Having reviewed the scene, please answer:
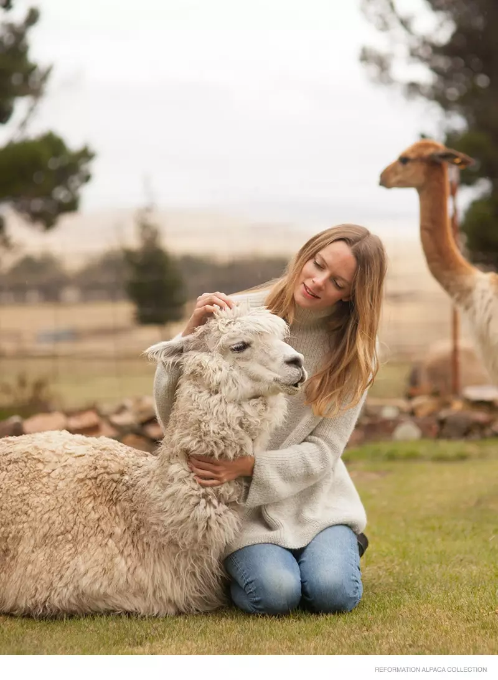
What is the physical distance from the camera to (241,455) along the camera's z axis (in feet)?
8.66

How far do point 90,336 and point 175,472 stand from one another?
9.38 meters

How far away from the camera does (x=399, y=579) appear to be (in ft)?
10.5

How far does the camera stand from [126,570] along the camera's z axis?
2.67 metres

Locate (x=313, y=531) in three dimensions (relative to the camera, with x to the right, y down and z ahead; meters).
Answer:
(0.23, 0.68, 2.88)

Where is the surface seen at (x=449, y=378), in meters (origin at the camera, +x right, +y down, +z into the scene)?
(2.30, 0.44, 9.27)

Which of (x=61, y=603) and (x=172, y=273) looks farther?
(x=172, y=273)

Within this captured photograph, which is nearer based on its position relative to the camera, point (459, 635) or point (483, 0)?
point (459, 635)

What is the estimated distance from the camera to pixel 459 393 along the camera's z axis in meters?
8.34

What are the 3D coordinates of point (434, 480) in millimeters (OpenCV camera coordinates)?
(1276, 967, 5551)

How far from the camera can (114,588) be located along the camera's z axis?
2658mm

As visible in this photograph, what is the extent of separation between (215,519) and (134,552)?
0.31 meters

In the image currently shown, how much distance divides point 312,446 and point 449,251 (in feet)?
8.59

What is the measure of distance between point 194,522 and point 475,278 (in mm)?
2987

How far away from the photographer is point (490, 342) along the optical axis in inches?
191

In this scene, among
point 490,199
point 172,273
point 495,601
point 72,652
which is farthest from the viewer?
point 172,273

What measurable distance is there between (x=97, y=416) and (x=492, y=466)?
3.11 metres

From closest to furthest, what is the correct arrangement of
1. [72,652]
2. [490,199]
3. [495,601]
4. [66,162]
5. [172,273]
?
[72,652]
[495,601]
[66,162]
[490,199]
[172,273]

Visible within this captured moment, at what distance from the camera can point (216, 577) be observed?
9.19ft

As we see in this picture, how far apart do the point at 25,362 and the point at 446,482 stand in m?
6.93

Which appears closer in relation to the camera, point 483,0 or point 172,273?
point 483,0

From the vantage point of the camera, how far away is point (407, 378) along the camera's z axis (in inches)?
399

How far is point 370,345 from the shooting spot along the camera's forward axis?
293 centimetres
